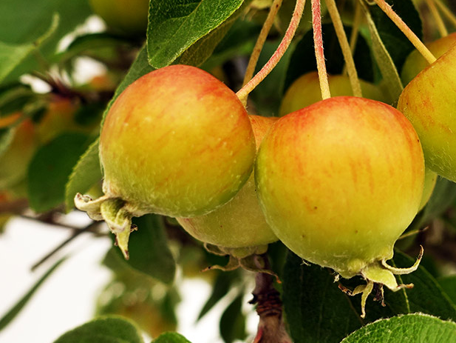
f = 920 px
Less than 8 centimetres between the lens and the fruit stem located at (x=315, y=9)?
no
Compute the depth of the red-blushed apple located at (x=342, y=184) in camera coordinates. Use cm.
about 14.1 centimetres
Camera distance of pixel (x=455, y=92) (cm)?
about 15.3 centimetres
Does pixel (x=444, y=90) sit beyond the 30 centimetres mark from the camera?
no
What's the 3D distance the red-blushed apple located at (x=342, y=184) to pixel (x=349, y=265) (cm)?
about 1.5 centimetres
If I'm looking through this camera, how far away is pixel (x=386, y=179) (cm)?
about 14.2 centimetres
